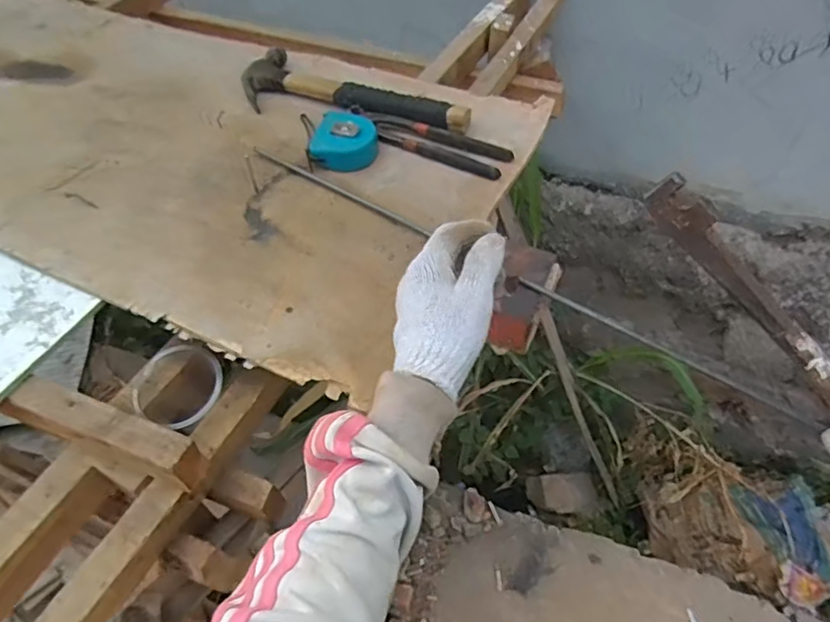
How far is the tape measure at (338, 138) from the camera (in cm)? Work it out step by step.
Opposite edges: (307, 144), (378, 144)
Real span across the view ~ 8.9 cm
Span in pixels = 378 - 307 = 71 px
Focal length ~ 580 px
Depth = focal length * real span / span in pixels = 580 * 8.9 / 71 = 72.7 cm
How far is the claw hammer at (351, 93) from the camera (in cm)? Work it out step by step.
Opposite edges: (242, 88), (470, 109)
Real span across the view ~ 31.4 cm
Span in pixels = sqrt((470 - 242)**2 + (109 - 88)**2) = 229 px
Depth = focal length * real span / span in pixels = 580 * 31.4 / 229 = 79.5 cm
